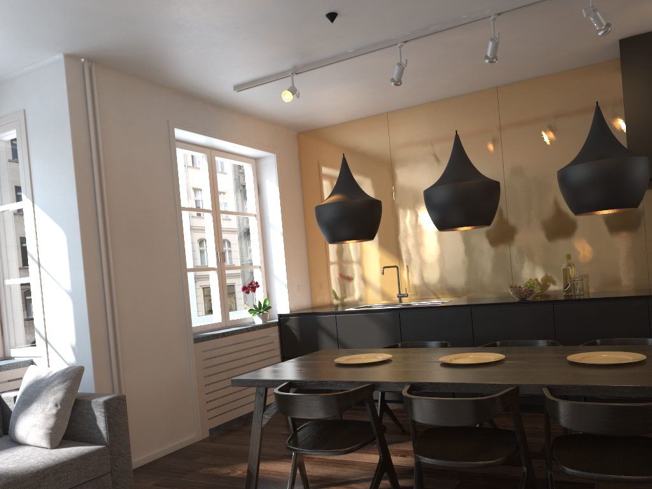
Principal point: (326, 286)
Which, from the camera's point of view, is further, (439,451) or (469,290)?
(469,290)

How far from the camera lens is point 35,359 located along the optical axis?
397 cm

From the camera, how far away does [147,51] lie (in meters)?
3.71

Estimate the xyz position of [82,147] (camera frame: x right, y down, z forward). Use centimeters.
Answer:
(-160, -92, 371)

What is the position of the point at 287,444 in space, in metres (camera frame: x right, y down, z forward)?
(-0.19, 0.79, 2.82)

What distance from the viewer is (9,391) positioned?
141 inches

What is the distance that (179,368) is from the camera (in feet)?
14.3

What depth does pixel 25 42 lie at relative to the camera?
3432 mm

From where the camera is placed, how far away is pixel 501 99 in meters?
5.06

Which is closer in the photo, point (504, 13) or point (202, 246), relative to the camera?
point (504, 13)

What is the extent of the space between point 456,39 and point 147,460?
3.69m

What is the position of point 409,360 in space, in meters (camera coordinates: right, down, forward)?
(0.49, 0.43, 3.31)

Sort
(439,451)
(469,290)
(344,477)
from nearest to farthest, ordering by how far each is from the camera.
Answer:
(439,451), (344,477), (469,290)

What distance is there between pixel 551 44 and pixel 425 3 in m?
1.36

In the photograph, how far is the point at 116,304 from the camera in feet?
12.5

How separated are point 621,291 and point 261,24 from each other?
344 centimetres

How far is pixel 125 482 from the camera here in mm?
3132

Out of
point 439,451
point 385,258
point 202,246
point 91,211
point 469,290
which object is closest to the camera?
point 439,451

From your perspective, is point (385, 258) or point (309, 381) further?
point (385, 258)

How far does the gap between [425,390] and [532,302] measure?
2.08 meters

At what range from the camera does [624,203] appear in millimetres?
2607

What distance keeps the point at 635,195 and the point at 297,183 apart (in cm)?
393

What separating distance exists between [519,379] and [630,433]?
22.4 inches
